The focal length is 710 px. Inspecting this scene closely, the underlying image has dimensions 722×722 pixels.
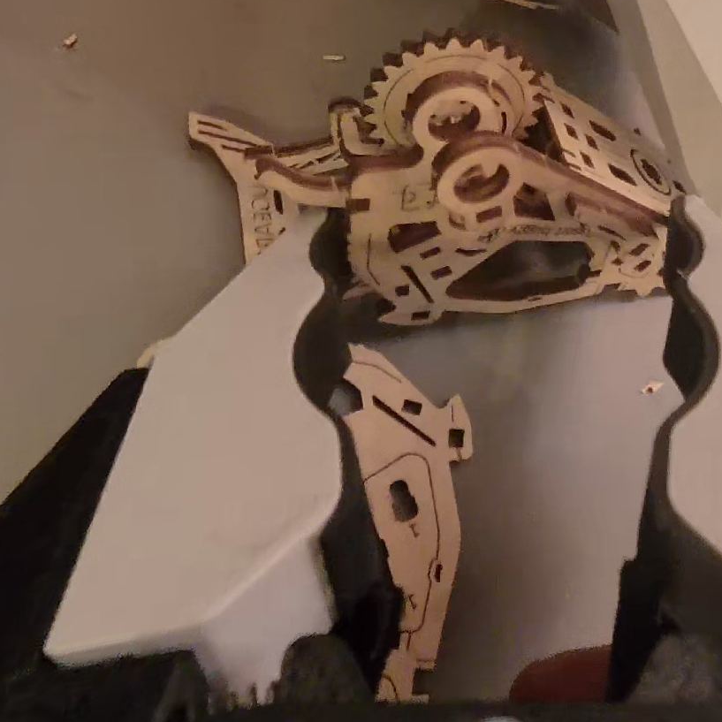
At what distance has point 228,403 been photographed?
9.0 cm

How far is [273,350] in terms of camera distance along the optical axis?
9.6 cm

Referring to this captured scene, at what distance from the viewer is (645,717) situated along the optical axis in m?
0.05

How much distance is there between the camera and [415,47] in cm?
12.1

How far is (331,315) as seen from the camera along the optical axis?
0.10m

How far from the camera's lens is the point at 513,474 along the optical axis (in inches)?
6.09

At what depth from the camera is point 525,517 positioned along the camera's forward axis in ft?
0.50

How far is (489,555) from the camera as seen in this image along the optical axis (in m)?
0.15
